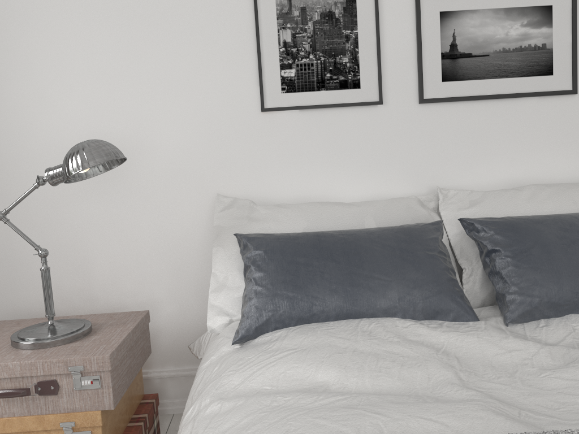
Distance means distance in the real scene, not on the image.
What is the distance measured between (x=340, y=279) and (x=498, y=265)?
578mm

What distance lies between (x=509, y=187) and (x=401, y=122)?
1.93 ft

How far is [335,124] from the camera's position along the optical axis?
2260 millimetres

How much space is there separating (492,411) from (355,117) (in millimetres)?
1446

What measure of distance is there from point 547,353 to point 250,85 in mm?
1555

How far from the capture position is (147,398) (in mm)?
2107

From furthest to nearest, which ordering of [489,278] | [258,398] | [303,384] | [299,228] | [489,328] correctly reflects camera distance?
1. [299,228]
2. [489,278]
3. [489,328]
4. [303,384]
5. [258,398]

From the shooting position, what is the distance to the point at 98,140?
1.72m

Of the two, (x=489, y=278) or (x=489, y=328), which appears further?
(x=489, y=278)

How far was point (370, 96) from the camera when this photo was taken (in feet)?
7.37

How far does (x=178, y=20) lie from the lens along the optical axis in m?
2.20

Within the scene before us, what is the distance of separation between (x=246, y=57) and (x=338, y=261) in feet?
3.46

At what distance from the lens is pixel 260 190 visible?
2.28 metres

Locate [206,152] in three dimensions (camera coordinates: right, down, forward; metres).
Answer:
(-0.38, -0.29, 2.26)

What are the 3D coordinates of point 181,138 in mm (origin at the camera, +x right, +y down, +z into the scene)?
(-482, -353, 2246)

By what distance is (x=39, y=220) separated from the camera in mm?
2262

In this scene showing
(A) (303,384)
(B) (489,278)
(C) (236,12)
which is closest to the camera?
(A) (303,384)

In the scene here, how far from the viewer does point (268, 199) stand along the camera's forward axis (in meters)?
2.28

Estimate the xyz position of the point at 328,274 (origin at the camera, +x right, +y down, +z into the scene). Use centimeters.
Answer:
(13, 20, 169)

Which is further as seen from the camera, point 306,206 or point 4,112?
point 4,112

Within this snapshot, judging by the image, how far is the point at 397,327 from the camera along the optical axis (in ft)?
5.18

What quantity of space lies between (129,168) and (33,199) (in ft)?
1.49

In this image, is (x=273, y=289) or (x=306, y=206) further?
(x=306, y=206)
